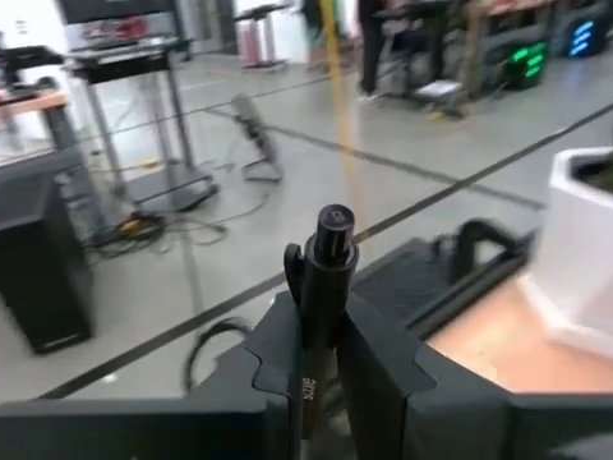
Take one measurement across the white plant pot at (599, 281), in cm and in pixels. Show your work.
Physical span ≈ 16.8 cm
Edges: (600, 148), (600, 353)
Span in pixels = 353 − 148 = 205 px
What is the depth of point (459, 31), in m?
4.136
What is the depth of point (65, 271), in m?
1.535
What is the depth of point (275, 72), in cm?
602.5
